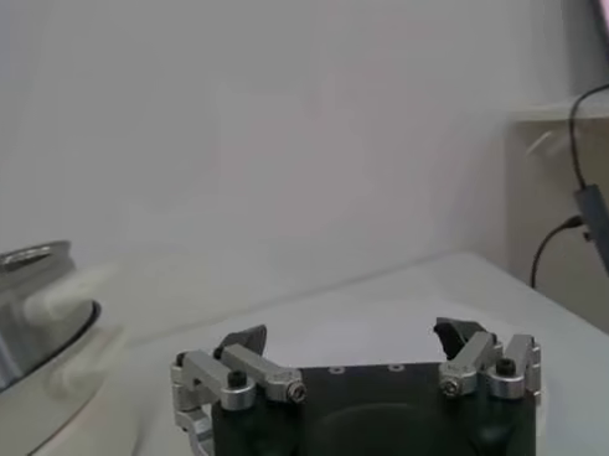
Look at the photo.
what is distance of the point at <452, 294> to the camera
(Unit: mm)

575 mm

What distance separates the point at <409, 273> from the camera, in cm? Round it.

69 cm

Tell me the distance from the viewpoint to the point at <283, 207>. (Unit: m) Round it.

0.68 m

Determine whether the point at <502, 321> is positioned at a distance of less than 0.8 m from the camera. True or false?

True

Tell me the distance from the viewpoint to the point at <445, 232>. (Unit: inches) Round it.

28 in

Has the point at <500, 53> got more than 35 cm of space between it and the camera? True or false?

True

